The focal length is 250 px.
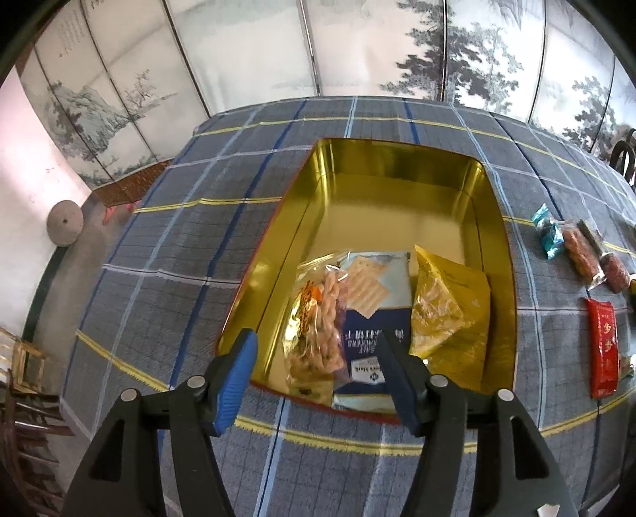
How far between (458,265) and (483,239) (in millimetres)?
50

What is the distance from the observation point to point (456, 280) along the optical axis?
0.156m

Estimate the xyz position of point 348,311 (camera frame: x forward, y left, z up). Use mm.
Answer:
(166, -22, -28)

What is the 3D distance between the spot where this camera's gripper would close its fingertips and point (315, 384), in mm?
35

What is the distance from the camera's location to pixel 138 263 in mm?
251

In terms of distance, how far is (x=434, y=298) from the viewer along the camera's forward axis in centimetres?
14.7

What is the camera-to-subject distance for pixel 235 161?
0.329m

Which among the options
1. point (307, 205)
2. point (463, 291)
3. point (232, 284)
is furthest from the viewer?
point (307, 205)

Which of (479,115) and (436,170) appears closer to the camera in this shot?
(436,170)

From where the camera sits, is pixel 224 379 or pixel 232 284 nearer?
pixel 224 379

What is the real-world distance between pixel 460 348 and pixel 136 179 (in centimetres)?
181.9

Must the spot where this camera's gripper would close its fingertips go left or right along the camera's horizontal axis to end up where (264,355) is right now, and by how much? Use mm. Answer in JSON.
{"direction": "left", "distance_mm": 39}

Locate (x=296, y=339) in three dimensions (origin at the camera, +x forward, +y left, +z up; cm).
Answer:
(14.8, 1.3, -4.3)

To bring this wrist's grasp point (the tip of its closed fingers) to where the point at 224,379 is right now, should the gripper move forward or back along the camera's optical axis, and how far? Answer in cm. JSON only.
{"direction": "back", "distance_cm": 5.6}

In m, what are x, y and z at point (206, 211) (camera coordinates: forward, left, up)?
(0.275, 0.136, 0.072)

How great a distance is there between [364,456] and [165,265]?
0.266 m

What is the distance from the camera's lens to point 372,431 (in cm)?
13.5

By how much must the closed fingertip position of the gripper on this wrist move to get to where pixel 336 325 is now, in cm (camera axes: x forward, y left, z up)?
(1.4, -1.2, 0.2)

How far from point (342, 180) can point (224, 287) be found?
17.1 centimetres

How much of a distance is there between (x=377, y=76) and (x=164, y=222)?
0.891m

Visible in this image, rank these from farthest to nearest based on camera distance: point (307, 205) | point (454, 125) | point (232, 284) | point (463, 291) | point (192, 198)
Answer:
point (454, 125) → point (192, 198) → point (307, 205) → point (232, 284) → point (463, 291)

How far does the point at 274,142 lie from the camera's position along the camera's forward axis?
341 mm

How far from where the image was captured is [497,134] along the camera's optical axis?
303mm

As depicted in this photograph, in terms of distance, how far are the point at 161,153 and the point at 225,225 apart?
4.191 ft

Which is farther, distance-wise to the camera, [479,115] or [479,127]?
[479,115]

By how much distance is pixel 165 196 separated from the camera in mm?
318

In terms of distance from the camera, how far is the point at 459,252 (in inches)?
7.74
